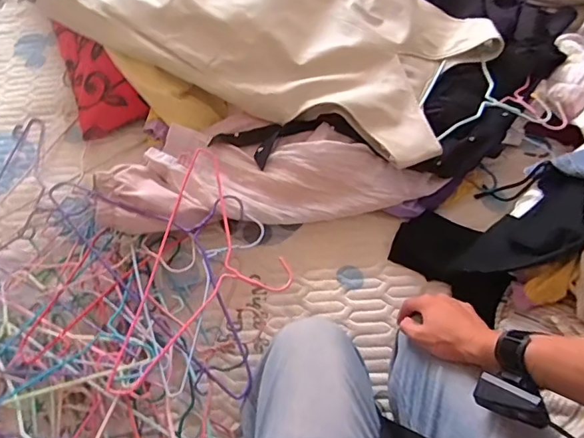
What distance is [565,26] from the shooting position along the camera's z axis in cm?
103.4

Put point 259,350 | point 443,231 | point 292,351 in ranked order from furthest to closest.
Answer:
point 443,231 > point 259,350 > point 292,351

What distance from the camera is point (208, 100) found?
0.87 metres

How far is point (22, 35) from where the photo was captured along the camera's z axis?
1005 millimetres

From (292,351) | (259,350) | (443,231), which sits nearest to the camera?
(292,351)

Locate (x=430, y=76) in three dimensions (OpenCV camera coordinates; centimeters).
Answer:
(25.1, -26.3, 87.8)

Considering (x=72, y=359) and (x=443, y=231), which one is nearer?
(x=72, y=359)

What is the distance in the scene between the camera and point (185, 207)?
0.75m

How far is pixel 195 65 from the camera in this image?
32.58 inches

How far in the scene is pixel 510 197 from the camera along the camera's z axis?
84.2 centimetres

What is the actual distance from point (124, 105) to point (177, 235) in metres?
0.28

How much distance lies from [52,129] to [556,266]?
0.89m

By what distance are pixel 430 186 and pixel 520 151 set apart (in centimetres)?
20.6

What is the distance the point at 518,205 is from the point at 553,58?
0.31 meters

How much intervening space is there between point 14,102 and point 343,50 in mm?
666

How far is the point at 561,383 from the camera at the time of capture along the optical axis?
508 millimetres

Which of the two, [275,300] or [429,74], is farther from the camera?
[429,74]

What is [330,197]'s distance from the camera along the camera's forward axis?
2.658 ft

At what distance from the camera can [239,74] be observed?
0.83 m

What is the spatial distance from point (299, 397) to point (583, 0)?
0.98 m

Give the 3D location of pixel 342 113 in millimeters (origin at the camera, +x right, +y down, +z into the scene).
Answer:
(85, -184, 830)

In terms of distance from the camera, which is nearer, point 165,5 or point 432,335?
point 432,335

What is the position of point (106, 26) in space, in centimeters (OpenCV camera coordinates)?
(-34.3, -35.6, 84.1)
